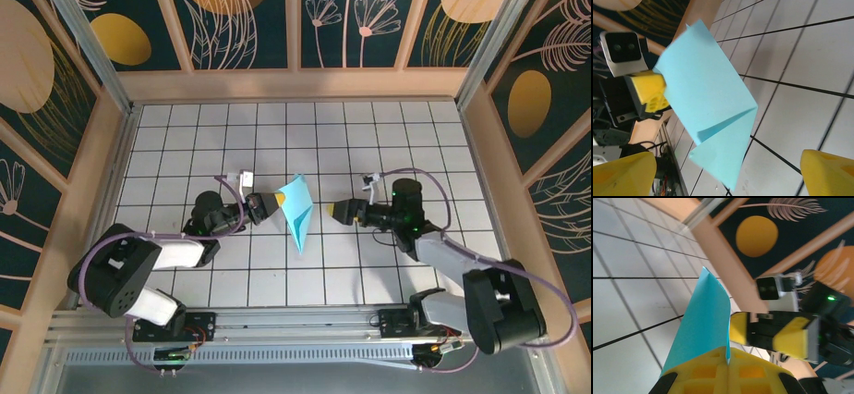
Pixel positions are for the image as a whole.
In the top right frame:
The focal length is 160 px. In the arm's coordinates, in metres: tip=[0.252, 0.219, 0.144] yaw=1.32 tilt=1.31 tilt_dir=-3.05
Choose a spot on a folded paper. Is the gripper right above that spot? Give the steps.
Folded paper: at (711, 110)
Going straight down, the gripper lands at: (832, 186)
Error right in the image ≈ -0.040 m
Error up in the image ≈ 0.063 m
Image right, in the arm's axes = (cos(yaw), sin(yaw)) = (cos(1.32), sin(1.32)) = (0.248, 0.969)
Image up, in the arm's axes = (-sin(yaw), cos(yaw)) = (-0.969, 0.248)
Move = error right · image right + error up · image up = -0.040 · (0.248, 0.969) + 0.063 · (-0.969, 0.248) = (-0.071, -0.023) m
Goal = tip + move = (0.252, 0.219) + (-0.071, -0.023) = (0.181, 0.196) m
Distance to move = √((-0.071)² + (-0.023)²) = 0.075 m
Lined up (within 0.02 m)? 0.075 ≥ 0.02, so no
